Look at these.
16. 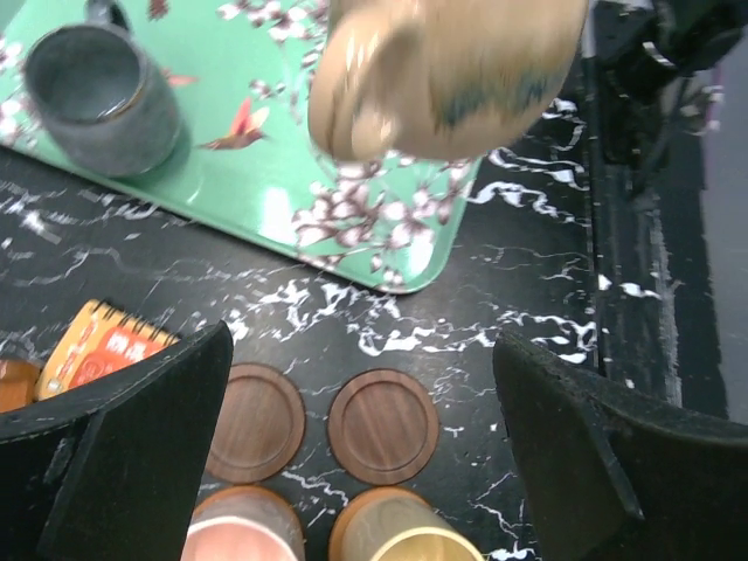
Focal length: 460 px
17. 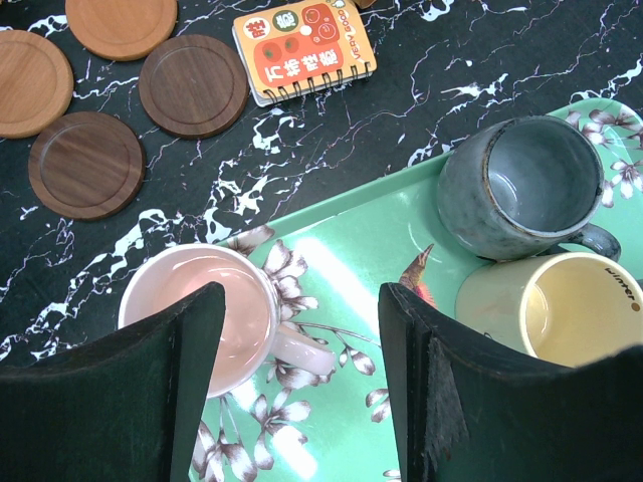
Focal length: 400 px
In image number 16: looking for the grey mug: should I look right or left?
Left
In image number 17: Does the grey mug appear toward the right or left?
Right
